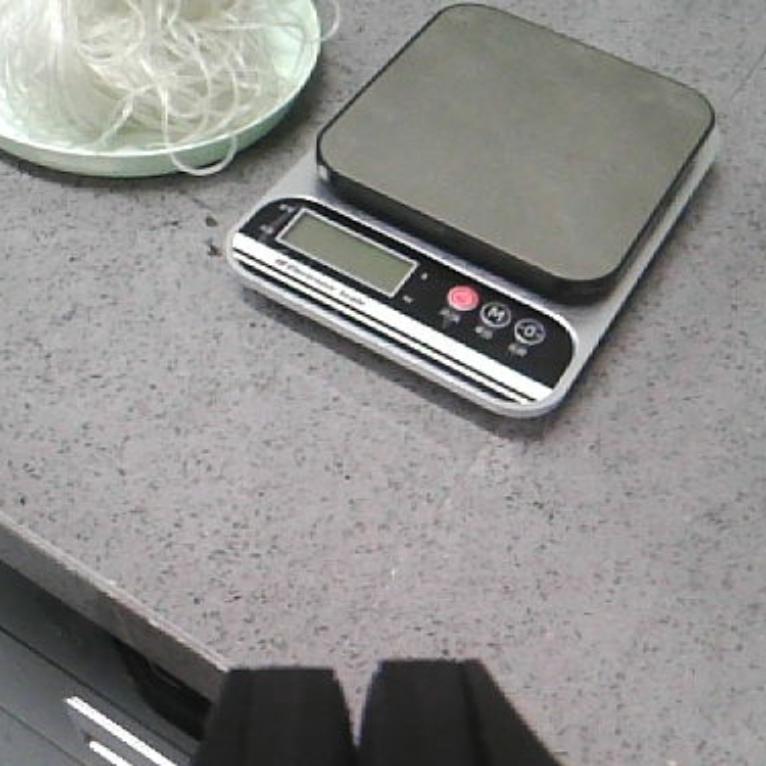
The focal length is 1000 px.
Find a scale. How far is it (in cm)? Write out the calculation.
Position in the image: (472, 219)
Edges: (343, 109), (633, 287)
Span in pixels = sqrt((633 - 343)^2 + (287 - 109)^2) = 340 px
Actual span ≈ 14.2 cm
Depth = focal length * actual span / span in pixels = 1000 * 14.2 / 340 = 41.8 cm
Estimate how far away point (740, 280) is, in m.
0.442
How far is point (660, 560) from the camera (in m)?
0.361
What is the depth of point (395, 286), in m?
0.393
